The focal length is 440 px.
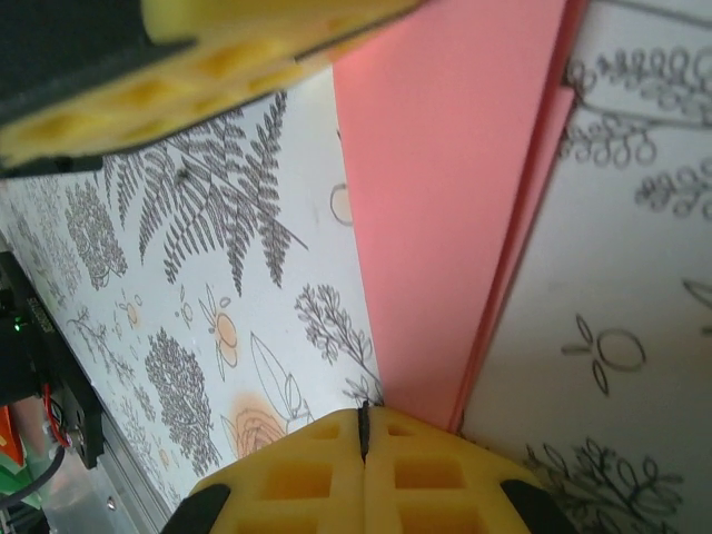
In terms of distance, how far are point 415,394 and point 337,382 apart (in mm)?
23

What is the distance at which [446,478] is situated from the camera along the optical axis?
0.072 metres

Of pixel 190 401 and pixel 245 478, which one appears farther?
pixel 190 401

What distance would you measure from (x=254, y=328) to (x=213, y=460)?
3.05 inches

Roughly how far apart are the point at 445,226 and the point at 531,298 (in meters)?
0.017

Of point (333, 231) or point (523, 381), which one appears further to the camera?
point (333, 231)

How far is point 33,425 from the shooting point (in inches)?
17.99

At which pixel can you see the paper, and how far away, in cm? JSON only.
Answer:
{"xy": [445, 167], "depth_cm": 6.8}

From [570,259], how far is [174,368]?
155 mm

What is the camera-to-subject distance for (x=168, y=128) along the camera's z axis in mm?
76

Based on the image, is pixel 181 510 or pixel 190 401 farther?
pixel 190 401

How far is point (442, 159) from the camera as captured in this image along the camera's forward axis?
0.068m

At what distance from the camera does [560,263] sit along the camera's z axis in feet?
0.198

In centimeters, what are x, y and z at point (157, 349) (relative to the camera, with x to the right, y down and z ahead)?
(-8.3, 3.4, 17.7)

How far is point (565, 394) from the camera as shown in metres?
0.064

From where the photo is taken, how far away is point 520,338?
67 millimetres

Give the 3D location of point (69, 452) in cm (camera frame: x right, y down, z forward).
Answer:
(-25.0, 16.0, 37.0)

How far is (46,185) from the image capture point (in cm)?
23.7
